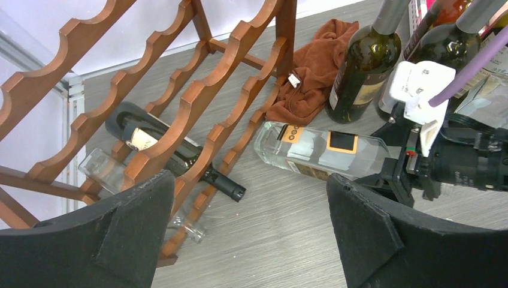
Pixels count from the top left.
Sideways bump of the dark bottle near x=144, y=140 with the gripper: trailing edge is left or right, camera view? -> Right.
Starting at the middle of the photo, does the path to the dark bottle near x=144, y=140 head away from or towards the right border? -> Away from.
